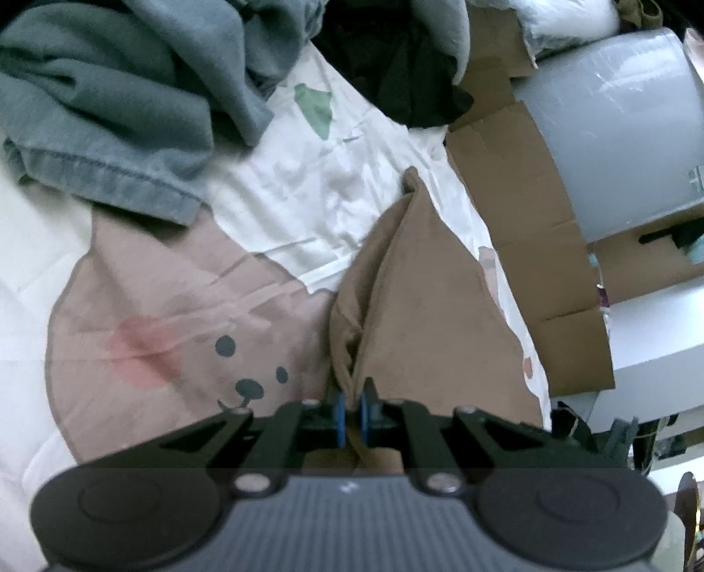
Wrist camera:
Of the pair the white bear-print bedsheet at column 308, row 185 and the spot at pixel column 382, row 122, the one farther out is the spot at pixel column 382, row 122.
The distance from the spot at pixel column 259, row 313 to the white bear-print bedsheet at column 308, row 185 is 10.7 cm.
From the viewpoint of this photo, the spot at pixel column 522, row 187 is 57.7 cm away.
The distance of the spot at pixel column 493, row 155 from the spot at pixel column 522, row 187 is about 9.2 cm.
The extra depth of the spot at pixel column 446, row 114 over the spot at pixel column 218, row 67 is 29.5 cm.
The z-distance from the camera to the spot at pixel column 588, row 351 is 60.7 cm.
From the lens, the spot at pixel column 493, row 155 is about 58.9 cm away.
The actual distance between the spot at pixel column 588, row 351 and the spot at pixel column 446, row 114 is close to 60.4 cm.
